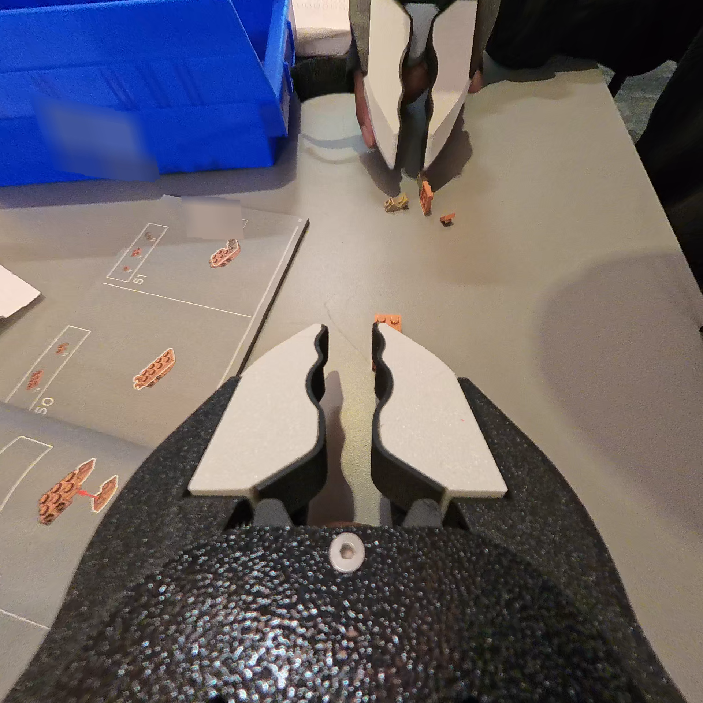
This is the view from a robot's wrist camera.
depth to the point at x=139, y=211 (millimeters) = 241
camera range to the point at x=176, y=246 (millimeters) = 219
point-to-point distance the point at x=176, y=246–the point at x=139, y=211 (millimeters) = 60
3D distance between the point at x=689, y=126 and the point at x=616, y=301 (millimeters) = 144
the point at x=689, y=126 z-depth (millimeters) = 206
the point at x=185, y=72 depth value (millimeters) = 190
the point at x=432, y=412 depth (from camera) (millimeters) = 81
